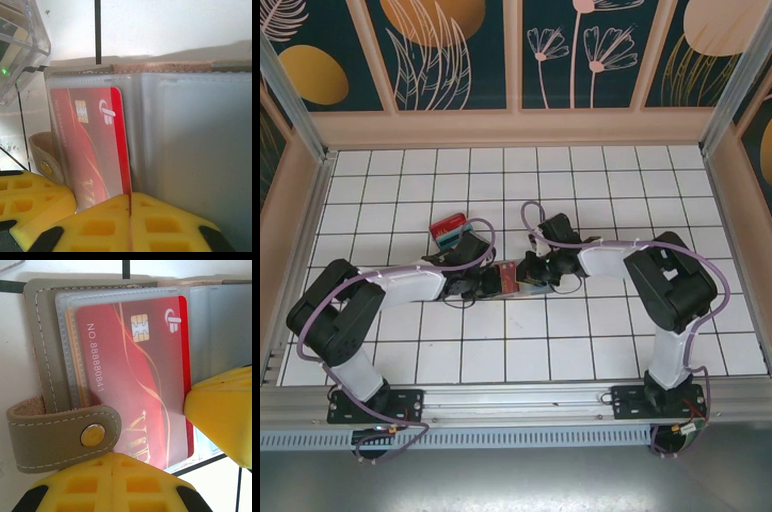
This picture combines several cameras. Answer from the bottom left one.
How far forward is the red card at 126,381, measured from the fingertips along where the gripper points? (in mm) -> 12
